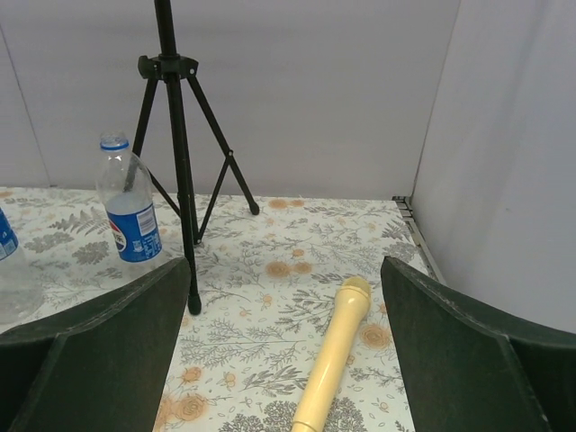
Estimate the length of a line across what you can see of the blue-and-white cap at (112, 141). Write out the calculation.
Real size ≈ 3.0 cm
Endpoints: (100, 141), (128, 141)
Size in the image = 128 - 100 = 28 px
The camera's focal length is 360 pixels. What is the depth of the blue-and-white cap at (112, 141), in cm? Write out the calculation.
Depth = focal length × real size / size in the image = 360 × 3.0 / 28 = 38.6 cm
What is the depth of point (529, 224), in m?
0.412
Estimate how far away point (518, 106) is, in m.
0.435
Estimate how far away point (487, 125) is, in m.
0.503
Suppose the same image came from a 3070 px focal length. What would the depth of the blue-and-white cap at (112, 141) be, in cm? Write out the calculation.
Depth = focal length × real size / size in the image = 3070 × 3.0 / 28 = 328.9 cm
